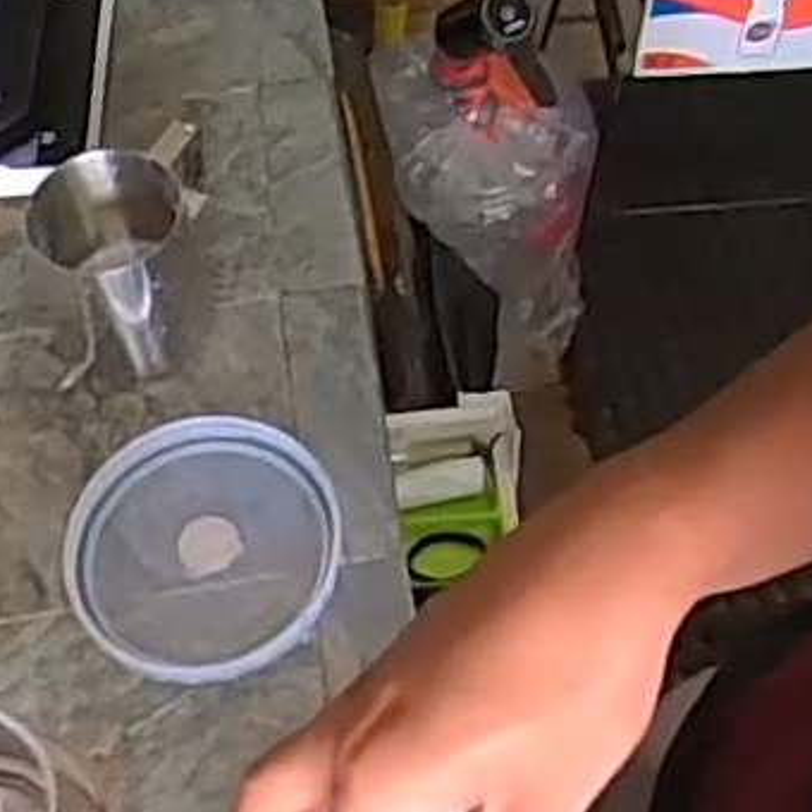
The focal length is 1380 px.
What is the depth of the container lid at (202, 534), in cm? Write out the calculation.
Edge pixels: (61, 550), (342, 550)
Physical span ≈ 12.5 cm
Apparent span = 342 - 61 = 281 px
Depth = focal length * physical span / apparent span = 1380 * 12.5 / 281 = 61.4 cm
